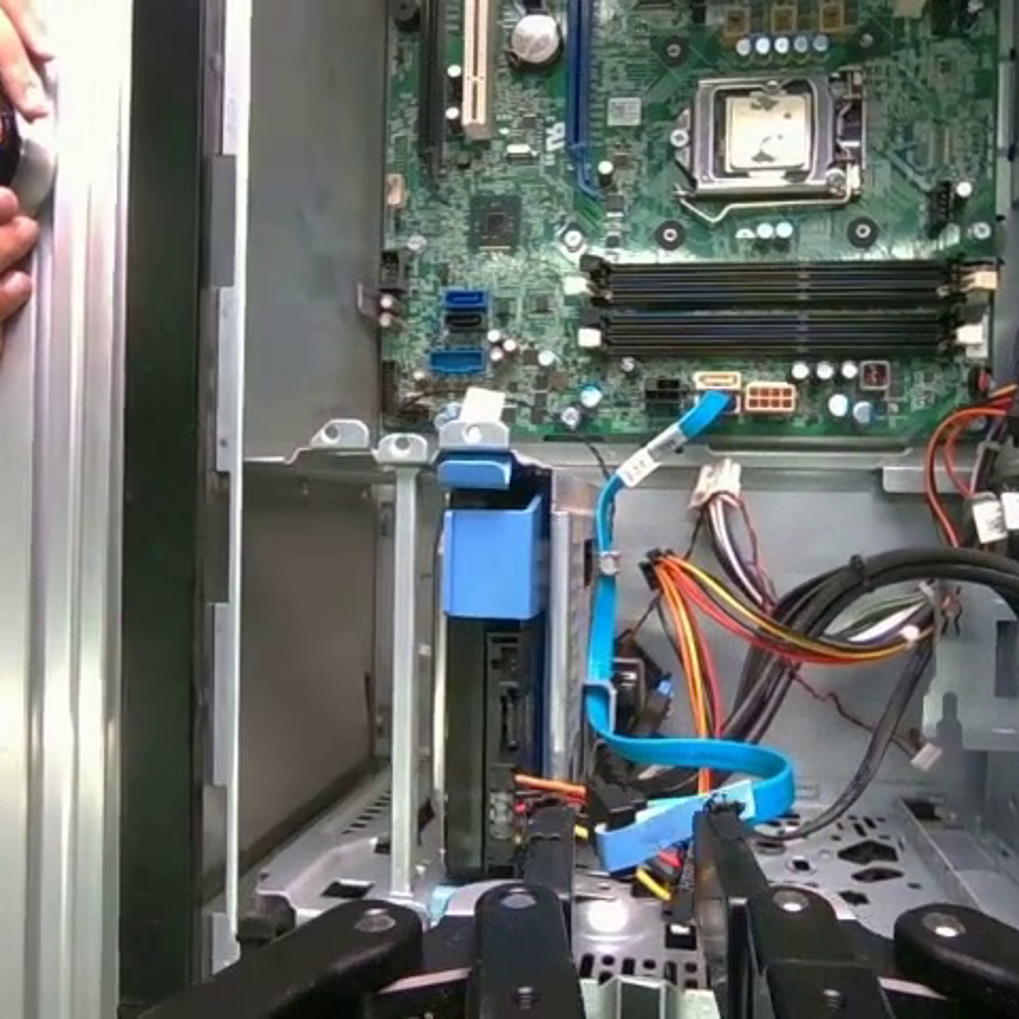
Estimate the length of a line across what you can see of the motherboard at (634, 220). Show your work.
Physical size ≈ 24.9 cm
Opposite edges: (387, 220), (996, 220)
Size in pixels = 996 - 387 = 609 px
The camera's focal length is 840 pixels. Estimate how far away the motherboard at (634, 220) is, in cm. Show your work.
Distance from the camera = focal length × physical size / size in pixels = 840 × 24.9 / 609 = 34.3 cm
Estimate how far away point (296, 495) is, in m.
0.29
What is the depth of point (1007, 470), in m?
0.30
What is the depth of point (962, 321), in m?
0.31
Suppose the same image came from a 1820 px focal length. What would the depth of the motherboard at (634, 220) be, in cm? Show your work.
Distance from the camera = focal length × physical size / size in pixels = 1820 × 24.9 / 609 = 74.4 cm
